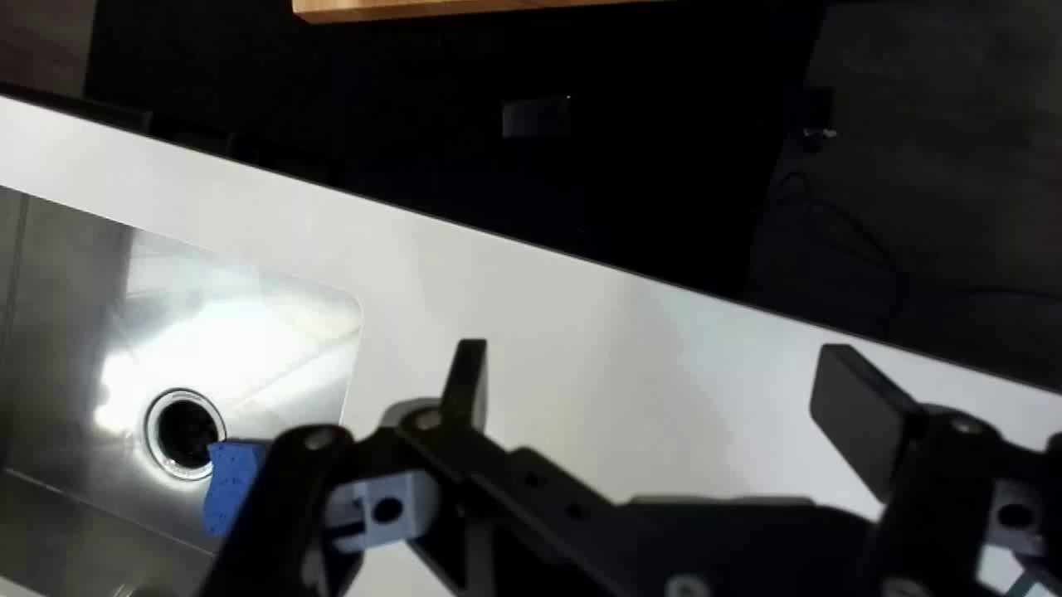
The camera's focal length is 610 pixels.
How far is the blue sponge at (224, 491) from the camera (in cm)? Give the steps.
Real size: about 12.5 cm
Edges: (212, 534), (239, 440)
Apparent size = sqrt((239 - 212)^2 + (534 - 440)^2) = 98 px
Depth = focal length * real size / apparent size = 610 * 12.5 / 98 = 77.8 cm
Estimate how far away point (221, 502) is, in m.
0.74
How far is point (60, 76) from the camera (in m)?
1.67
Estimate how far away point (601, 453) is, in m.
0.49
